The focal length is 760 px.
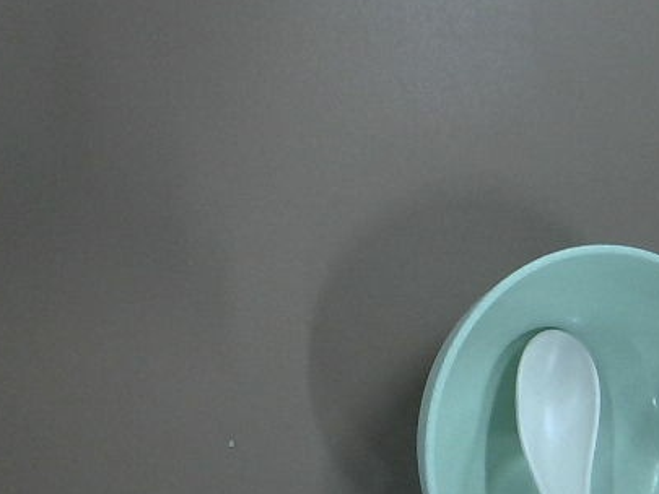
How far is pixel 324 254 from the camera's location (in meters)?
0.285

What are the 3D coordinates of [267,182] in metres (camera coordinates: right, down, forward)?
(-0.023, -0.024, 0.284)

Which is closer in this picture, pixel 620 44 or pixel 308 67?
pixel 308 67

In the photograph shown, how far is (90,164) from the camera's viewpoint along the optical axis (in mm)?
272

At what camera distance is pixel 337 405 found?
0.917ft

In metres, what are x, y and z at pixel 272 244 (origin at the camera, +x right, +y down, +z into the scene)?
(-0.021, -0.001, 0.282)

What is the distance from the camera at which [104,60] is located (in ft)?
0.911

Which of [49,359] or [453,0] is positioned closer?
[49,359]

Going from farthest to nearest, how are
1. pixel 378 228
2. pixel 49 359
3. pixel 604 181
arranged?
pixel 604 181 > pixel 378 228 > pixel 49 359

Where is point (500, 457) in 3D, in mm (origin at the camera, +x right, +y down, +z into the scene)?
(64, 79, 282)

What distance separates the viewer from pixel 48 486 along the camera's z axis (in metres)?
0.257

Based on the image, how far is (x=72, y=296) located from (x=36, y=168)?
1.81 inches

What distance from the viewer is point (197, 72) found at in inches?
11.18

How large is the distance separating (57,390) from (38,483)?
30 mm

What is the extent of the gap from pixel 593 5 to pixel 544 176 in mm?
83

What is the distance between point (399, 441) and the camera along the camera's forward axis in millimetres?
282

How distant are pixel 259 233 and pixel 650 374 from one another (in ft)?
0.523

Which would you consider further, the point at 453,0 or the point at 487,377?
the point at 453,0

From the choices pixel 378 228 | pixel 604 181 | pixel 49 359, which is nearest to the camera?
pixel 49 359

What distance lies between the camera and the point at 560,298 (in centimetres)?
26.9

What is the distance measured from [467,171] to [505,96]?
0.037 metres

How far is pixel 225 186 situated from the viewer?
281 mm

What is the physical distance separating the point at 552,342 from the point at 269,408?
10.9 cm
